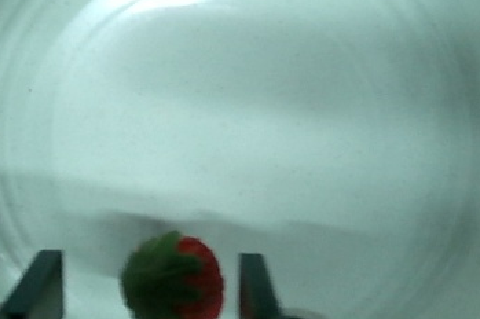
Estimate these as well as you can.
| the plate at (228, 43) horizontal offset from tool tip | Right: 1.0 in |
| gripper approach distance the plate | 0.9 in |
| gripper-frame up/down to the red strawberry | Up: 0.1 in |
| end effector to the red strawberry axial | 0.4 in |
